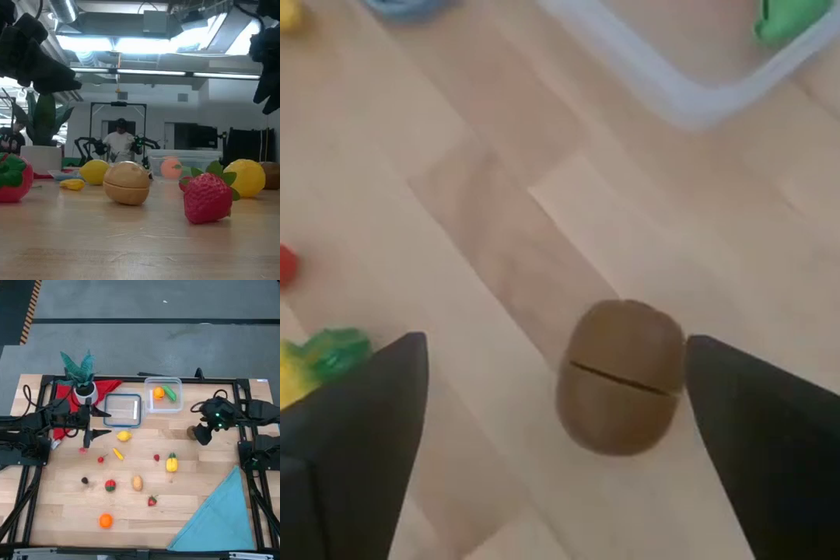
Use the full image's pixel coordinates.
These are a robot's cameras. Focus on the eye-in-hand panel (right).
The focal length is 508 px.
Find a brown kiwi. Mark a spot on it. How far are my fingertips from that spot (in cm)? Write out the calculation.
Where the fingertips would meet: at (567, 364), depth ≈ 10.9 cm
Brown kiwi: at (621, 375), depth ≈ 19.3 cm
Ahead = object depth − fingertip depth = 19.3 − 10.9 = 8.4 cm
Right of the fingertips ≈ 2.9 cm
Down from the fingertips ≈ 1.9 cm
Straight-line distance = √(ahead² + right² + down²) = √(8.4² + 2.9² + 1.9²) = 9.1 cm
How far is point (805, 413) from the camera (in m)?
0.07
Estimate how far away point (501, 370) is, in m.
0.25
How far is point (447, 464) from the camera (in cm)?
24.2
